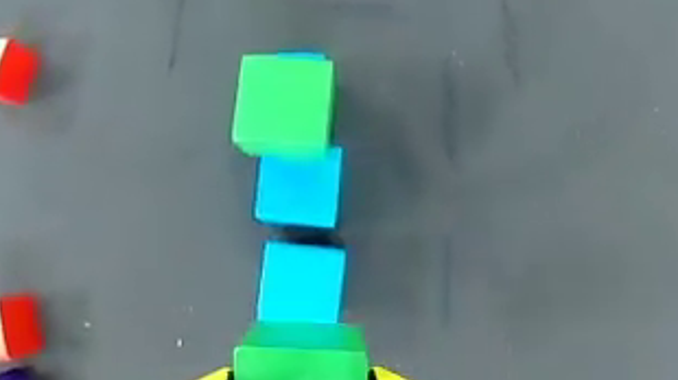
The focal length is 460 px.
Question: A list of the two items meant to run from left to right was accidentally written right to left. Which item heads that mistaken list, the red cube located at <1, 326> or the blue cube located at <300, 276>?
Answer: The blue cube

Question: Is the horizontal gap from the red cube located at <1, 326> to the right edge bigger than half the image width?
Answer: Yes

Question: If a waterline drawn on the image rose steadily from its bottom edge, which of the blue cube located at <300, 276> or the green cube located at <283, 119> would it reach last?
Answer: The green cube

